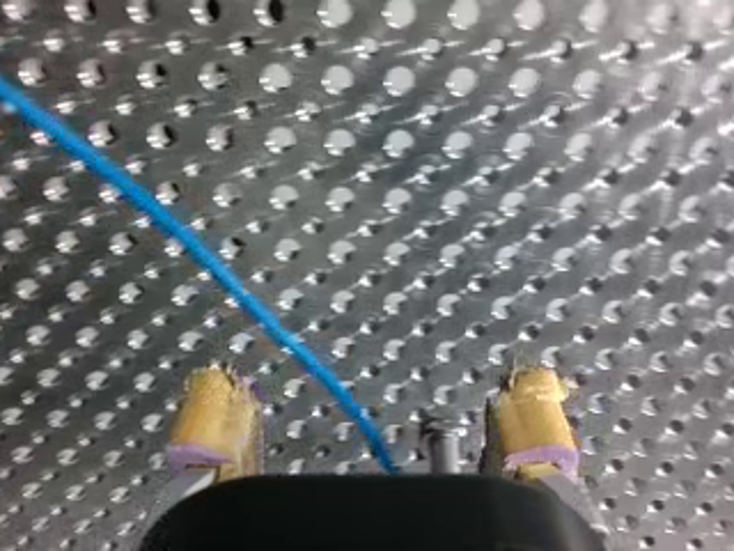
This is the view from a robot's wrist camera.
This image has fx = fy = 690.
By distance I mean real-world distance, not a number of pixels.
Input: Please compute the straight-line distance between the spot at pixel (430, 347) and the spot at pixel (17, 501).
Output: Just about 20.1 centimetres.
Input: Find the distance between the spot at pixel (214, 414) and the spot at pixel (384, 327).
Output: Roughly 14.1 centimetres in a straight line.
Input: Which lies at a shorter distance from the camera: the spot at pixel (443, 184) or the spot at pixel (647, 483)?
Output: The spot at pixel (443, 184), I think.
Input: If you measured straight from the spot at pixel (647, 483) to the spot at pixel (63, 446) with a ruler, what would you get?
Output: About 24.5 centimetres, straight-line.
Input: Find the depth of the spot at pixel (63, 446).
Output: It's about 29.3 centimetres away.
